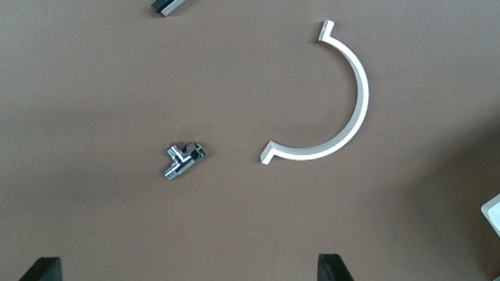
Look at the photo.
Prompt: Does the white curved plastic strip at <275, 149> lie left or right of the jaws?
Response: Right.

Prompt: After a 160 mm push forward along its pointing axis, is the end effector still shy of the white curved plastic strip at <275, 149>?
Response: Yes.

